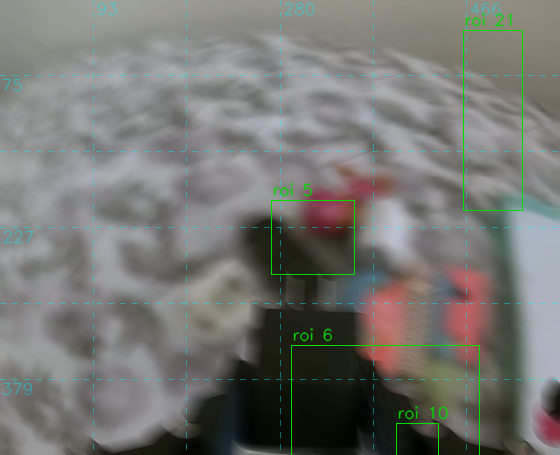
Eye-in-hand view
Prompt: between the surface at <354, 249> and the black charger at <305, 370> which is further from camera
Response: The surface at <354, 249>.

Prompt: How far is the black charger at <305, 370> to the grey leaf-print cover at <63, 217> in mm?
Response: ~295 mm.

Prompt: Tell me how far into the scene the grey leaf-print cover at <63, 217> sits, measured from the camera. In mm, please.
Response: ~275 mm.

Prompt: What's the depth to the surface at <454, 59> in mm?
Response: ~414 mm.

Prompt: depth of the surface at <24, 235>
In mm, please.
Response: ~270 mm.

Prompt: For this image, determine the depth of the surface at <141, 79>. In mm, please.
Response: ~406 mm.

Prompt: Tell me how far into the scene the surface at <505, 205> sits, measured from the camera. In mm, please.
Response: ~223 mm.

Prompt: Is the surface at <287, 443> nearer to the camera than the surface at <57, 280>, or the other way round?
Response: The surface at <287, 443>.

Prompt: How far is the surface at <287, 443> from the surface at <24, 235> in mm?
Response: ~339 mm.

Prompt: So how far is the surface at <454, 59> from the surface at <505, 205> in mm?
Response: ~328 mm.

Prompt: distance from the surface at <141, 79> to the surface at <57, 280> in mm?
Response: ~308 mm.

